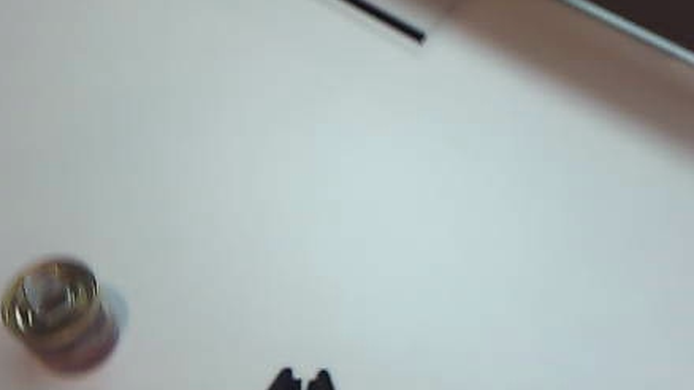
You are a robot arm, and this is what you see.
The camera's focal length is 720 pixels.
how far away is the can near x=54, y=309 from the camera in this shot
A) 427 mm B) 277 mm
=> A
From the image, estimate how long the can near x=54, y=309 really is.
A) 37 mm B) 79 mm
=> B
